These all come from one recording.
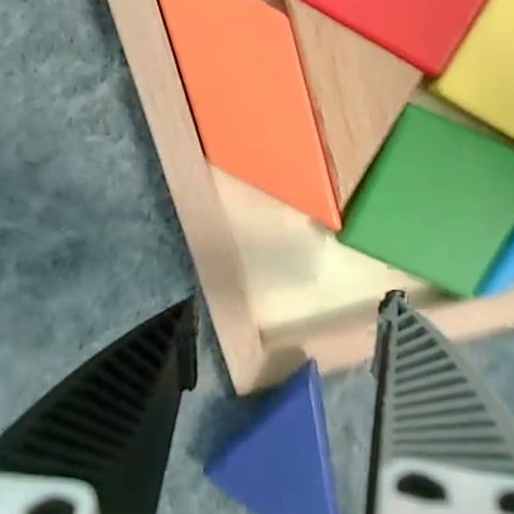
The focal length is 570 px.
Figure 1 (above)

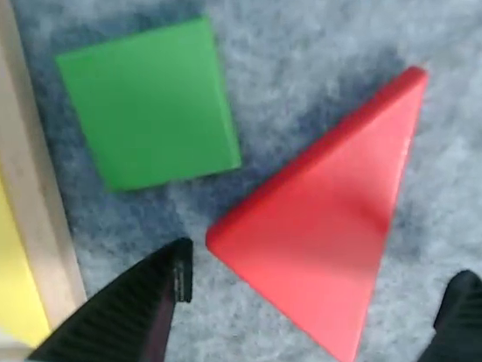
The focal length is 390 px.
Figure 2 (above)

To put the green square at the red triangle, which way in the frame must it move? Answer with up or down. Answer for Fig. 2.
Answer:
down
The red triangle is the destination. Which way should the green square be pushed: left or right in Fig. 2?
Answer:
right
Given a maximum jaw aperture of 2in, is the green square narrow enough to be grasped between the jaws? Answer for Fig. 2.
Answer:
yes
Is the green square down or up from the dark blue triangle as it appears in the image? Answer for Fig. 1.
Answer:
up
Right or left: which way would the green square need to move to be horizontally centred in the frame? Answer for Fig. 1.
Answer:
left
